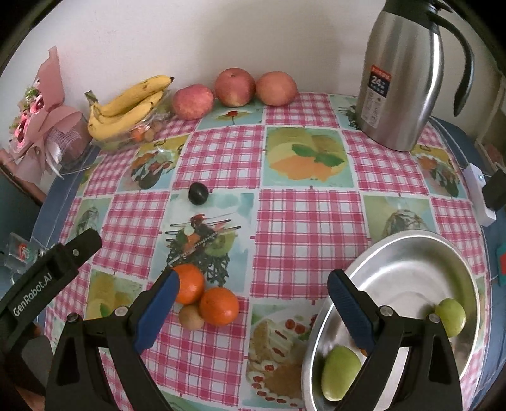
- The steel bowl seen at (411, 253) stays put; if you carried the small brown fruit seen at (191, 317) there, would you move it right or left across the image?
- Right
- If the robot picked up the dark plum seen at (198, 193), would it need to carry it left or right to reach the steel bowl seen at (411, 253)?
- Right
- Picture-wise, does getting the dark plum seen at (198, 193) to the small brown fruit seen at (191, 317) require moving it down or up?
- Down
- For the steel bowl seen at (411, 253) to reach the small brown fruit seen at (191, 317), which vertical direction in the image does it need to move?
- Down
